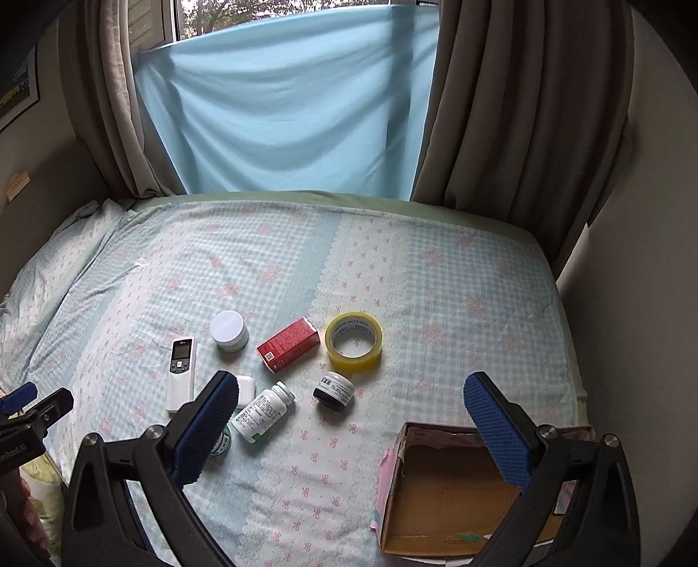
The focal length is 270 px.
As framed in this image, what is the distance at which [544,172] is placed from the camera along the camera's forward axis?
1.885 ft

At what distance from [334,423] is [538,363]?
1.329 feet

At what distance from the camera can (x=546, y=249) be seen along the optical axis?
699 mm

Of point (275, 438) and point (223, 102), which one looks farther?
point (223, 102)

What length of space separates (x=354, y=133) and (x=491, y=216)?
0.545m

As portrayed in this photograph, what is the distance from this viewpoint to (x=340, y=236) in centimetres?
64.8

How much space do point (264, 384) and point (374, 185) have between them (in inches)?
32.48

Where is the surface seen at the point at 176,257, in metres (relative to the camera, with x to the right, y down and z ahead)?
(-0.485, -0.116, 0.632)

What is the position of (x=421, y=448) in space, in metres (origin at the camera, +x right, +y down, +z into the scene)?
(0.109, 0.229, 0.354)

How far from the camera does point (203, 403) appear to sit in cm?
8.5

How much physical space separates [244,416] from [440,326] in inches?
14.89

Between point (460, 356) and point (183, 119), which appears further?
point (183, 119)

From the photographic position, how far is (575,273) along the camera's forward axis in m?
0.642

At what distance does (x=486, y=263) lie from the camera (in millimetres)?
582

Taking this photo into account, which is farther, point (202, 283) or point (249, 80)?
point (249, 80)

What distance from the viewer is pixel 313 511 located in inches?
11.89

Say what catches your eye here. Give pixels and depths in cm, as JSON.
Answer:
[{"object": "white remote", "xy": [180, 369], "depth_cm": 42.7}, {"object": "red box", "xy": [288, 345], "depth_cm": 43.8}, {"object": "blue cloth", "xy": [288, 100], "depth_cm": 73.6}, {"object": "yellow tape roll", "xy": [354, 341], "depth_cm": 47.9}, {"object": "small dark jar", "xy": [334, 391], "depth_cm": 37.9}, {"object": "white pill bottle", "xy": [263, 411], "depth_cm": 36.3}]

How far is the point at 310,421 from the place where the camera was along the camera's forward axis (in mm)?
396
